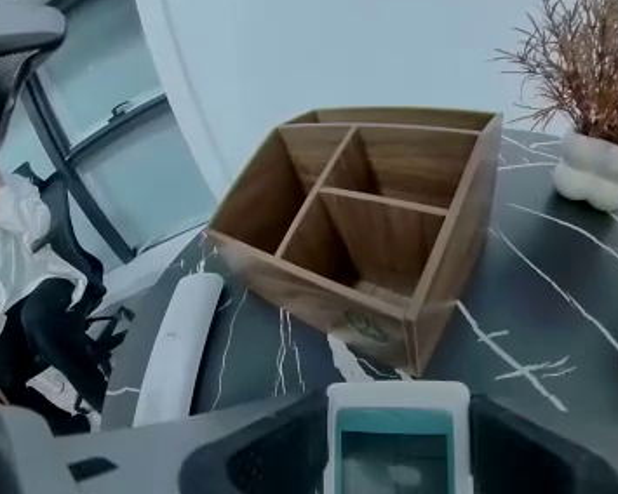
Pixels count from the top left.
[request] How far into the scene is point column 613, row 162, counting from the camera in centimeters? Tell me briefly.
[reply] Its depth is about 14.0 centimeters.
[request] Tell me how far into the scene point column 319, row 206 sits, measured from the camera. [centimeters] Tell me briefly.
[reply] It's roughly 17.9 centimeters from the lens.
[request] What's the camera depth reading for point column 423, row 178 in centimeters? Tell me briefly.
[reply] Depth: 17.3 centimeters.
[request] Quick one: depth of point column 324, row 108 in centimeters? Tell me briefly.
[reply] Somewhere near 26.4 centimeters.
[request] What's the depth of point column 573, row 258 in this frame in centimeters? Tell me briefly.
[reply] About 15.6 centimeters.
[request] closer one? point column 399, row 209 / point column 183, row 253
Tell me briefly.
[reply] Point column 399, row 209, it seems.
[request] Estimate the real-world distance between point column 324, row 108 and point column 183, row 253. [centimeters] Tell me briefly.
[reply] Best guess: 25.5 centimeters.
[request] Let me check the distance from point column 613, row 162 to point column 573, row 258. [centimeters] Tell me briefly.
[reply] Around 11.7 centimeters, point to point.
